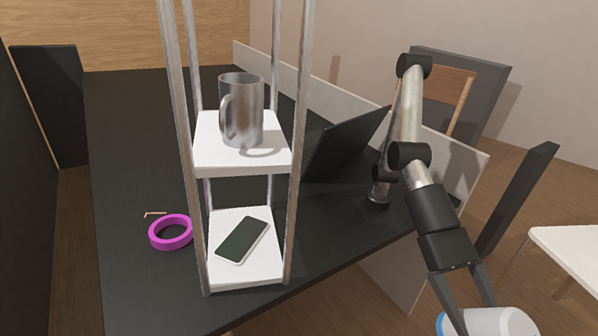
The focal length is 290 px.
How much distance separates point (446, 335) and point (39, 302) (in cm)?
136.9

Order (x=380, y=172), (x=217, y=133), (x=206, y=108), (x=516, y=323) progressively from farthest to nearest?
1. (x=206, y=108)
2. (x=380, y=172)
3. (x=217, y=133)
4. (x=516, y=323)

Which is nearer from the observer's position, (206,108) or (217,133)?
(217,133)

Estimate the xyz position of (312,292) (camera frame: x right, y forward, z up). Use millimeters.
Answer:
(59, 1299, -566)

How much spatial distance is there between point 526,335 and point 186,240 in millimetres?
632

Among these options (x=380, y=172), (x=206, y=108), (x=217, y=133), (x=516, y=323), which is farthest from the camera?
(x=206, y=108)

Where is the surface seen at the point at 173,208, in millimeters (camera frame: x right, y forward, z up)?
(-339, 771, -109)

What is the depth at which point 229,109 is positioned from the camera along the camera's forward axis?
445 mm

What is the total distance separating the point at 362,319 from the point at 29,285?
4.154 ft

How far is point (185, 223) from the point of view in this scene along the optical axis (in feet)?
2.331

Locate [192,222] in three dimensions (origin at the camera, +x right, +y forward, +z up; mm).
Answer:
(-171, 459, -87)

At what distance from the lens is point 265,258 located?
635 millimetres

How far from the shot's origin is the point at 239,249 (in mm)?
641

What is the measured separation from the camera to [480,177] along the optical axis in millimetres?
2294

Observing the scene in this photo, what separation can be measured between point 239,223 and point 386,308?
90.9cm

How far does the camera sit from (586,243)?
1.045 meters

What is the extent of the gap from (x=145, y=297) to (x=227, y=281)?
0.515 ft

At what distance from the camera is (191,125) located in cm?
121.2

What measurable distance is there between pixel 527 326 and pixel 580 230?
107.8cm

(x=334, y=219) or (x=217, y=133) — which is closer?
(x=217, y=133)

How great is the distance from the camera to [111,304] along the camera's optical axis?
1.756ft

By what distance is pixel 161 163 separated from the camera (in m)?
0.949
